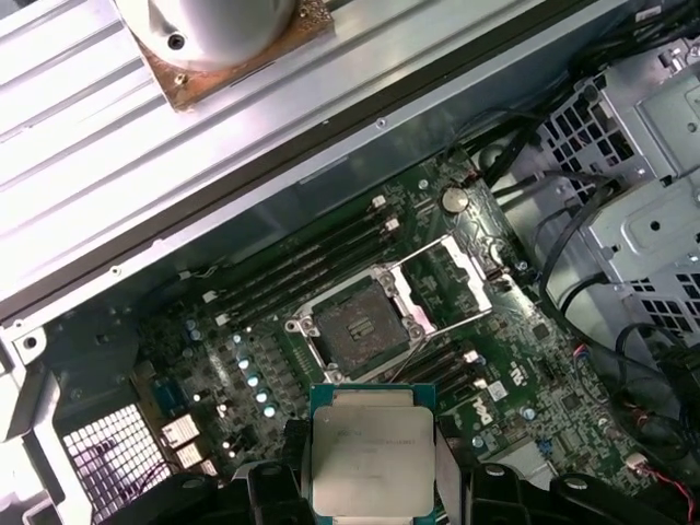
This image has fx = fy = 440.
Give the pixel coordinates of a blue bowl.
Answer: not in this picture
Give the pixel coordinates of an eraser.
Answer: not visible
